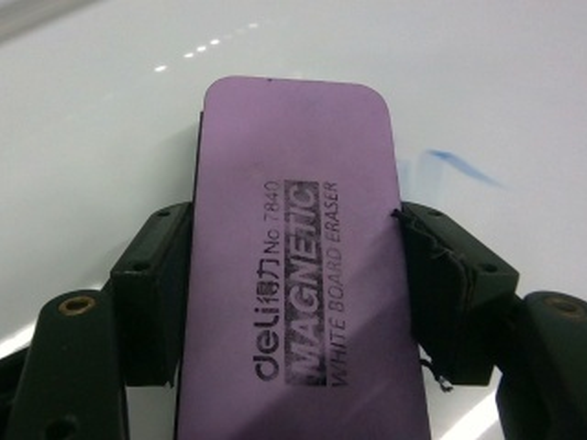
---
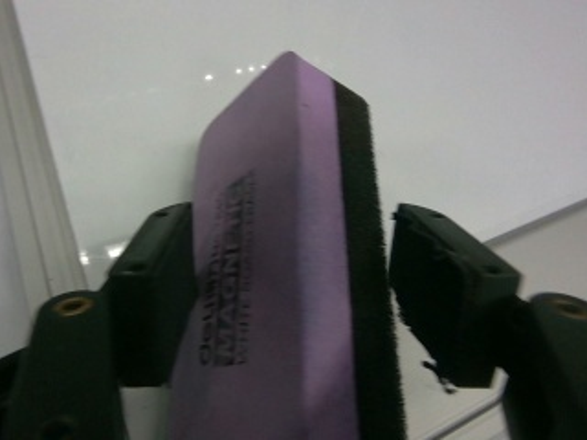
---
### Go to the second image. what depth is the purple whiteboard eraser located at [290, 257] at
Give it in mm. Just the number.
90

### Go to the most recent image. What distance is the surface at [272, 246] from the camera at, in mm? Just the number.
84

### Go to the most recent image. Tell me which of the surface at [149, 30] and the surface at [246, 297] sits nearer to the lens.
surface at [246, 297]

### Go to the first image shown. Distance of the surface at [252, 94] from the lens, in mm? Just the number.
98

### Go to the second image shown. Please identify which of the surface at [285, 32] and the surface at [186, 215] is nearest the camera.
surface at [186, 215]

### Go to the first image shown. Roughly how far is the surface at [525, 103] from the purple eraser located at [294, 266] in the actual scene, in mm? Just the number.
124

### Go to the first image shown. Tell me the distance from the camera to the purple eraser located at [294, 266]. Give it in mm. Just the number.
83

